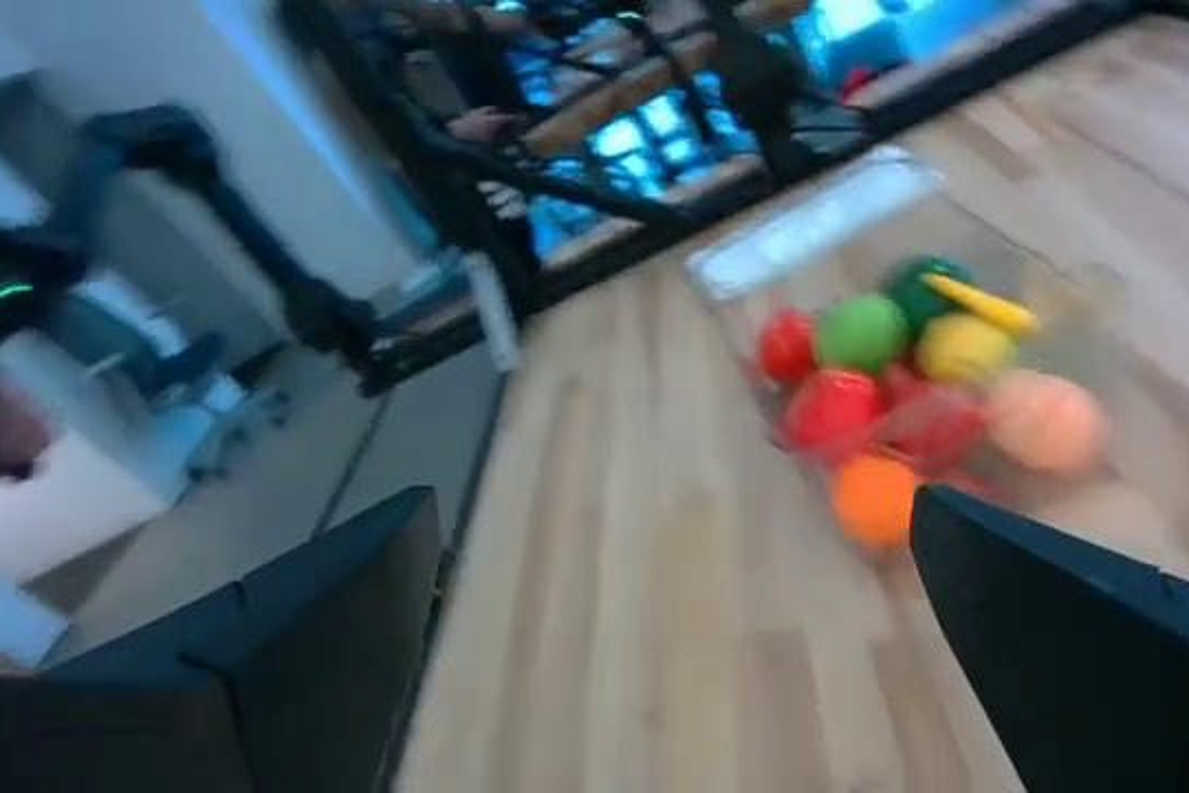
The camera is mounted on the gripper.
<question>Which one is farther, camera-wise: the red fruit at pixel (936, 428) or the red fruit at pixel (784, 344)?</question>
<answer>red fruit at pixel (784, 344)</answer>
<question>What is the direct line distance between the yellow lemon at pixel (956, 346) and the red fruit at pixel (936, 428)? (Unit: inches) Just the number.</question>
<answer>3</answer>
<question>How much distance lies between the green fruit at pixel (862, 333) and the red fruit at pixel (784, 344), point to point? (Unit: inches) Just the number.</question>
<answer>3</answer>
